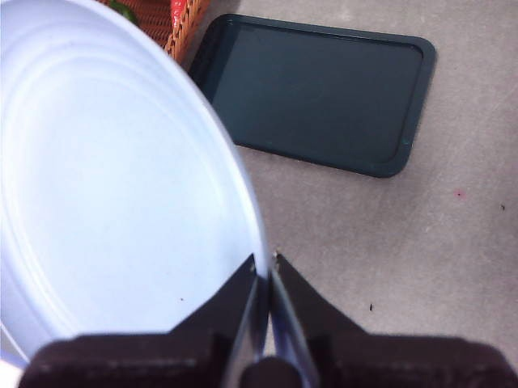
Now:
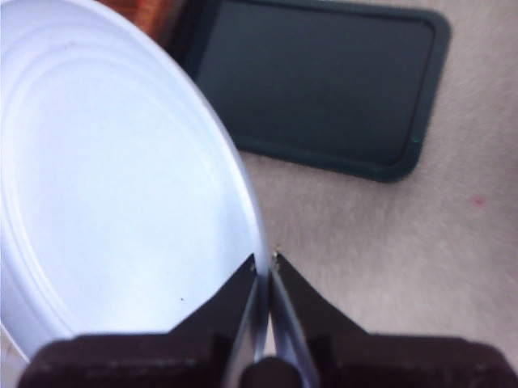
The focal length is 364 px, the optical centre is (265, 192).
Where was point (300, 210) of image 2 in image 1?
[306, 199]
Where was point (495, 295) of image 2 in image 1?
[474, 272]
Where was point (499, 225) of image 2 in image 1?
[477, 214]
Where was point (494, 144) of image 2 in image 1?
[472, 147]
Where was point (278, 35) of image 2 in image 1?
[290, 54]
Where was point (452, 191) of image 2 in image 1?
[437, 185]
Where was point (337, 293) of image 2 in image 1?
[336, 271]
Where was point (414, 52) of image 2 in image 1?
[406, 71]
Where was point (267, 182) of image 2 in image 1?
[277, 175]
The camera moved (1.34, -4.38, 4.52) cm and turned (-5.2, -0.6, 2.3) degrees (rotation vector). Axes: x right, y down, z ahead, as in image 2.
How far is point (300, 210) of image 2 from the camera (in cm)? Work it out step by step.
In image 1: (306, 199)
Lens distortion: small
With the camera's turn undone = (306, 199) rotated by (5.2, 0.6, -2.3) degrees = (310, 164)
Shift in y = 164 - 210 = -46 px
Pixels from centre = 164 - 192 = -28 px
Depth = (focal length · move down - pixels from centre · move ahead) / shift = (364 · (-4.38) - (-28) · 4.52) / (-46) = (-1594.32 - (-126.56)) / (-46) = -1467.76 / (-46) = 31.9 cm
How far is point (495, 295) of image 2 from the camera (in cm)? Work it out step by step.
In image 1: (474, 272)
Lens distortion: small
With the camera's turn undone = (474, 272) rotated by (5.2, 0.6, -2.3) degrees = (478, 230)
Shift in y = 230 - 295 = -65 px
Pixels from centre = 230 - 192 = 38 px
Depth = (focal length · move down - pixels from centre · move ahead) / shift = (364 · (-4.38) - 38 · 4.52) / (-65) = (-1594.32 - 171.76) / (-65) = -1766.08 / (-65) = 27.2 cm
